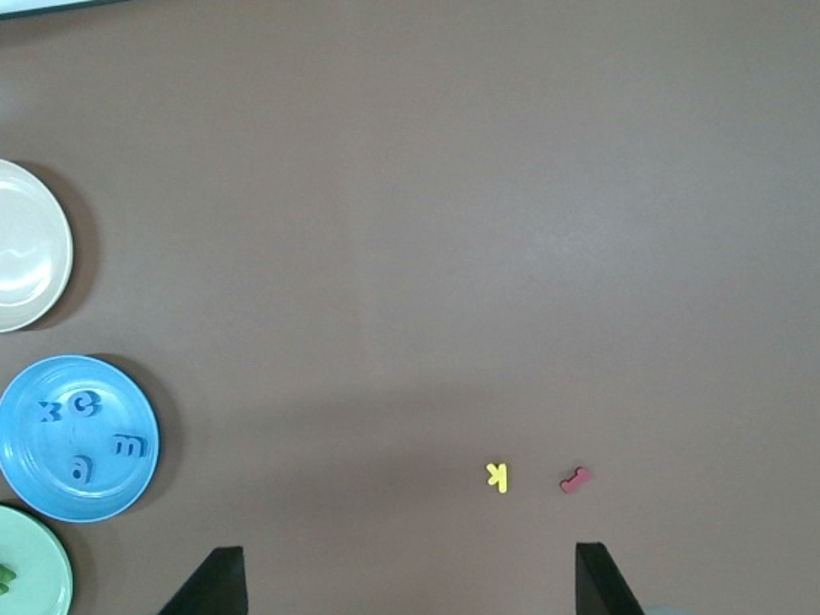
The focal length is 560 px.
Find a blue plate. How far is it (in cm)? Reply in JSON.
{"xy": [74, 427], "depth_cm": 66.6}
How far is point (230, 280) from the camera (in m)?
0.645
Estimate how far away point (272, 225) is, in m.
0.636
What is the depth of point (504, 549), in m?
0.653
